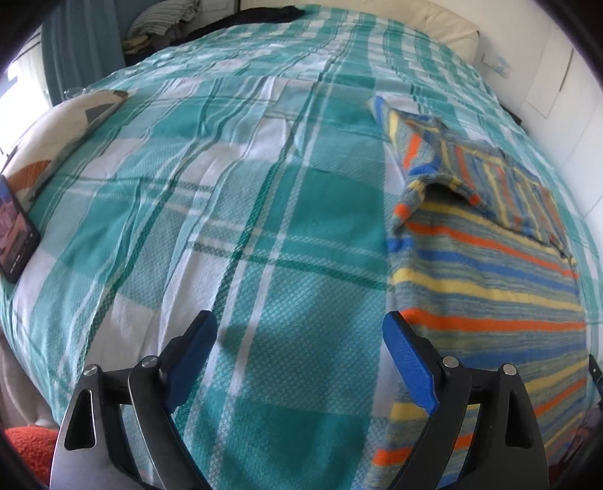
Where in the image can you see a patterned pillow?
(57, 135)

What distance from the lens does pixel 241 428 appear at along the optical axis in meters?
0.087

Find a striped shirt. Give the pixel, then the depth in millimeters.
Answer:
(485, 263), 149 millimeters

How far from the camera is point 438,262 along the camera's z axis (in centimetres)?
14.7

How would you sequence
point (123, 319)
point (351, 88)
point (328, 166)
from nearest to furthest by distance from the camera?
point (123, 319), point (328, 166), point (351, 88)

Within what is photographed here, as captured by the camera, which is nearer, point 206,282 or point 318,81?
point 206,282

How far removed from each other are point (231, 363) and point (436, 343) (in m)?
0.115

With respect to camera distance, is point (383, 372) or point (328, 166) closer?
point (383, 372)

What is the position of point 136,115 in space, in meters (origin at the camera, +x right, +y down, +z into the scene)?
(-0.238, -0.196, 0.237)

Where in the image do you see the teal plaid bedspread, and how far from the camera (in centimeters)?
(241,196), 16.3 centimeters

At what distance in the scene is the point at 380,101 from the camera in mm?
236

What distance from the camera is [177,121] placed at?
0.716ft

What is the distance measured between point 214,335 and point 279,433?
0.060 meters

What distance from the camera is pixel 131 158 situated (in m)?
0.188

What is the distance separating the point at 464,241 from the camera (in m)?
0.160

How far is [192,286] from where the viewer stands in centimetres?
12.6

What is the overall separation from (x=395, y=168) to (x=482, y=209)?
0.100 m

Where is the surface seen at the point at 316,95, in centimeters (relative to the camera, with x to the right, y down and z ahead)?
(2.4, -20.5, 26.3)

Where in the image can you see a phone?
(15, 230)

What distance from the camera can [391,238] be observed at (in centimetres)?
15.3

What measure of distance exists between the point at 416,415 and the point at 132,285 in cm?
18.5
